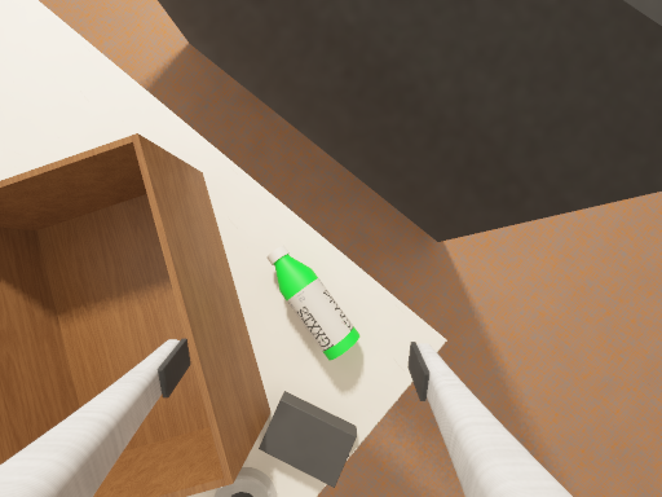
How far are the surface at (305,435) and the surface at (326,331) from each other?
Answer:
about 0.152 m
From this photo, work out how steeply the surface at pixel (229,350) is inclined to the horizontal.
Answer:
about 90 deg
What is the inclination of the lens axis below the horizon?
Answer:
about 85 deg
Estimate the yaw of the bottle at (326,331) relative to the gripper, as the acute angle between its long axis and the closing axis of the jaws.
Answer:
about 53 deg
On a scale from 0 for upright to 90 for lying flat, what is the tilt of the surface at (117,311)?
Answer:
about 90 deg
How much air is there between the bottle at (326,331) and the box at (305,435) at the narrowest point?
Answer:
about 0.079 m
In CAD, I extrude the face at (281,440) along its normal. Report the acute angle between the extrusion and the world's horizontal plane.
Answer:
about 90 deg
